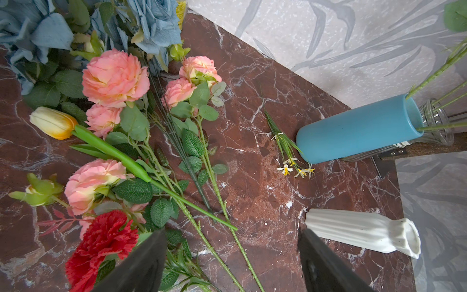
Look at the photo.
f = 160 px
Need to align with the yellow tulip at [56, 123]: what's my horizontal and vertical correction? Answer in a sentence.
Jog 8.8 inches to the left and 0.7 inches up.
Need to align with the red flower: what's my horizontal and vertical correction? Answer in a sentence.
Jog 5.0 inches to the left and 2.6 inches down.
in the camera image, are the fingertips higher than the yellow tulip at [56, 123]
No.
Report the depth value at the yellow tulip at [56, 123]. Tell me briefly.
8.1 inches.
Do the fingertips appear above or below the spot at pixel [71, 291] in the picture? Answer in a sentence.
In the picture, the fingertips are above the spot at pixel [71, 291].
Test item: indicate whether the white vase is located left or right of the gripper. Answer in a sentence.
I'm going with right.
